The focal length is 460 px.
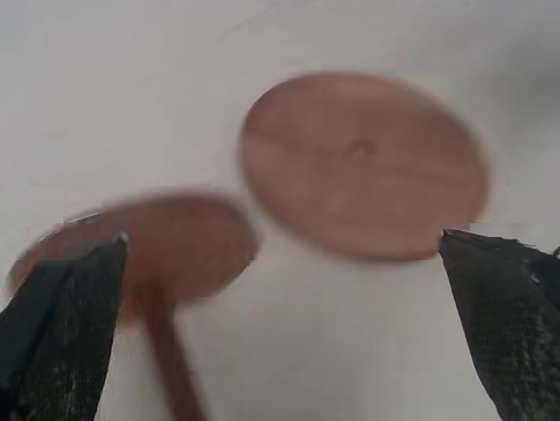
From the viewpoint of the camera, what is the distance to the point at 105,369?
8.7cm

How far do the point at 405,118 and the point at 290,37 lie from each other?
12.0 cm

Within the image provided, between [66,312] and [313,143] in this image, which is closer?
[66,312]

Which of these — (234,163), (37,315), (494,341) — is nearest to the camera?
(37,315)

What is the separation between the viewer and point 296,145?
268 mm

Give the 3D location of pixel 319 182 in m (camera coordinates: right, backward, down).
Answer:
(0.021, -0.253, -0.016)

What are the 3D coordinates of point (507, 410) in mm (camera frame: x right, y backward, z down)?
(39, -80, 34)

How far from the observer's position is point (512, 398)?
7.8 cm

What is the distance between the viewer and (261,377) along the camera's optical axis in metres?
0.20

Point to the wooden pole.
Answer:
[150,263]

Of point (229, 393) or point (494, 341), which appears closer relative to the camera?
point (494, 341)

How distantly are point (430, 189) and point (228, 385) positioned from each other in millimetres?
153

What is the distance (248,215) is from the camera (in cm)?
23.4

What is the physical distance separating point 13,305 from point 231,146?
0.21 meters

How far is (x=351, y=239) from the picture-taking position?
23.2cm

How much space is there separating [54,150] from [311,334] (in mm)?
179

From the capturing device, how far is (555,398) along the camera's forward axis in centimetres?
6.8

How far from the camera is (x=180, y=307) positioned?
208 millimetres
